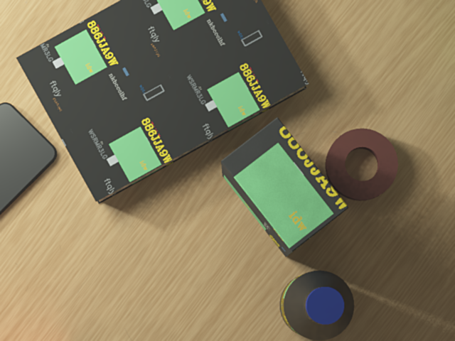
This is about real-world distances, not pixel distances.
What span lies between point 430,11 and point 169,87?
26.1 centimetres

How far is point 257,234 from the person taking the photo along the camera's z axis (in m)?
1.555

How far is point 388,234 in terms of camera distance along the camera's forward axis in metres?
1.555

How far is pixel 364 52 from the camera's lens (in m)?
1.569

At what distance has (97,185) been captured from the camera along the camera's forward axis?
60.03 inches

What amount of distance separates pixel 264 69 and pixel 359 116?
4.13 inches

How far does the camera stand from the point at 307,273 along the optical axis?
141.1 cm

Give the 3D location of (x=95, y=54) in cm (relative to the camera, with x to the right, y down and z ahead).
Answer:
(-12.3, -10.8, 153.4)

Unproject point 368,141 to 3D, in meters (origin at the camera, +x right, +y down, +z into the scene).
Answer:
(0.132, -0.027, 1.543)

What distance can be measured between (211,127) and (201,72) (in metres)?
0.053

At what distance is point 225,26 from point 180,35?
0.140 ft

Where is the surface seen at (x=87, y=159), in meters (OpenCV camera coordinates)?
(-0.130, -0.010, 1.527)

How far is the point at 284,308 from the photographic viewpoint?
4.672 ft

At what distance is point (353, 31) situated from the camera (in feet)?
5.152

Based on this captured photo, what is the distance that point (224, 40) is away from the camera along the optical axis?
1535 millimetres

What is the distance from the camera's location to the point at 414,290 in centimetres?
155.0

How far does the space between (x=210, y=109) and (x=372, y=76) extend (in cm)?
16.1

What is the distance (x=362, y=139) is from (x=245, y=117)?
0.367 ft
